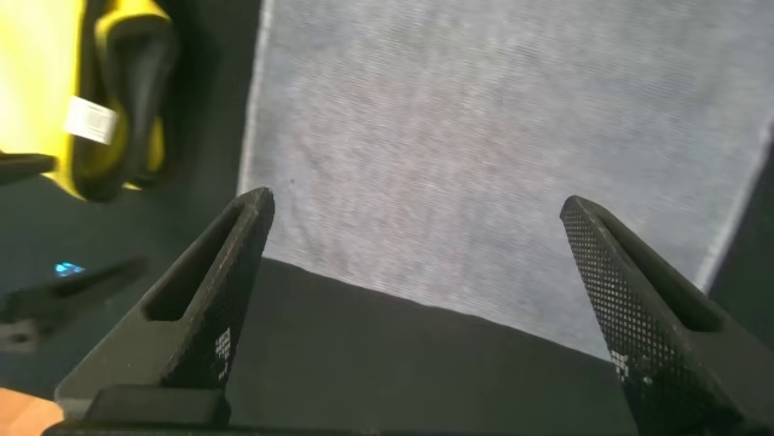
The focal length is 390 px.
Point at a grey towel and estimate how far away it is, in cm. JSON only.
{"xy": [448, 113], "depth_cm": 25.2}
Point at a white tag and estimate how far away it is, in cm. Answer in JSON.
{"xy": [90, 122], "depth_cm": 26.1}
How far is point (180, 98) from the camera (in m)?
0.304
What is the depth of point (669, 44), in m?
0.223
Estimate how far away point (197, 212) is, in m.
0.323
